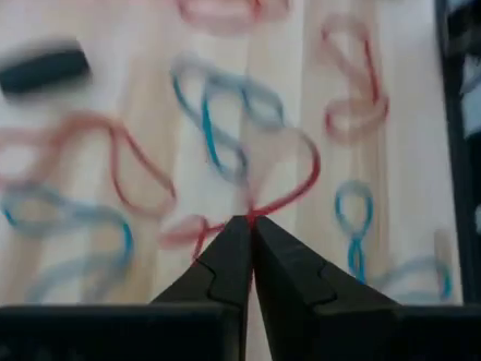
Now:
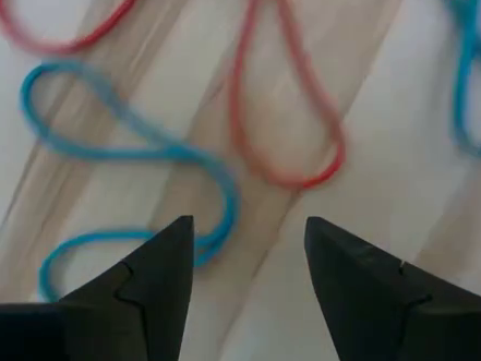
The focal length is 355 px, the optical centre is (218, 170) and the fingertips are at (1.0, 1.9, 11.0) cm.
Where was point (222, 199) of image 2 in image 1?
[122, 232]
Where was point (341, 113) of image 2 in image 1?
[169, 176]
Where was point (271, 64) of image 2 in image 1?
[130, 163]
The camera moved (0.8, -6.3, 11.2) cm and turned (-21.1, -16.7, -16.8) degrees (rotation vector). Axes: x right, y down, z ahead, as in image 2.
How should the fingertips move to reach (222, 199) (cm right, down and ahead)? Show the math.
Same point in image 1: (122, 232)
Lens distortion: small
With the camera's turn undone = (122, 232) rotated by (21.1, 16.7, 16.8) degrees = (233, 86)
Shift in y = 86 - 199 = -113 px
Pixels from centre = 86 - 170 = -84 px
Depth = (focal length * move down - pixels from centre * move ahead) / shift = (355 * (-6.3) - (-84) * 11.2) / (-113) = (-2236.5 - (-940.8)) / (-113) = -1295.7 / (-113) = 11.5 cm
Right of the camera = (x - centre x) * depth / focal length = (222 - 218) * 11.5 / 355 = 0.1 cm
Down from the camera = (y - centre y) * depth / focal length = (199 - 170) * 11.5 / 355 = 0.9 cm
From the fingertips = (right, down, depth) - fingertips = (0.1, 0.9, 11.5) - (1.0, 1.9, 11.0) = (-0.9, -1.0, 0.5) cm
Would the fingertips close on that exact spot? maybe
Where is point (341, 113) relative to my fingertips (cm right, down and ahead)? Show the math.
Same point in image 1: (169, 176)
Lens distortion: small
With the camera's turn undone = (169, 176) rotated by (21.1, 16.7, 16.8) degrees = (294, 41)
Shift in y = 41 - 113 = -72 px
Pixels from centre = 41 - 170 = -129 px
Depth = (focal length * move down - pixels from centre * move ahead) / shift = (355 * (-6.3) - (-129) * 11.2) / (-72) = (-2236.5 - (-1444.8)) / (-72) = -791.7 / (-72) = 11.0 cm
Right of the camera = (x - centre x) * depth / focal length = (341 - 218) * 11.0 / 355 = 3.8 cm
Down from the camera = (y - centre y) * depth / focal length = (113 - 170) * 11.0 / 355 = -1.8 cm
From the fingertips = (right, down, depth) - fingertips = (3.8, -1.8, 11.0) - (1.0, 1.9, 11.0) = (2.8, -3.7, 0.0) cm
Would the fingertips close on that exact spot? no
